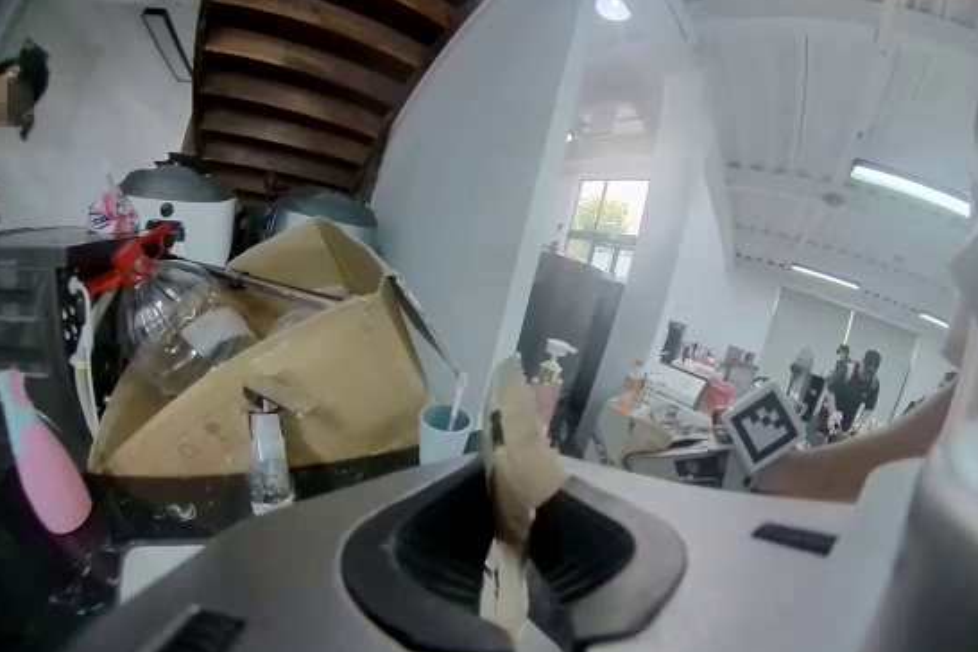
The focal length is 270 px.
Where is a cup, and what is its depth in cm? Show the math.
Location: (443, 437)
Endpoints: (421, 435), (468, 435)
Apparent size = 468 - 421 = 47 px
Actual size ~ 6.8 cm
Depth = focal length * actual size / apparent size = 270 * 6.8 / 47 = 39.1 cm
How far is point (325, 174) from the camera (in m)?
1.610
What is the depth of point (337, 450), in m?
0.379
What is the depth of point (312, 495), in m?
0.308
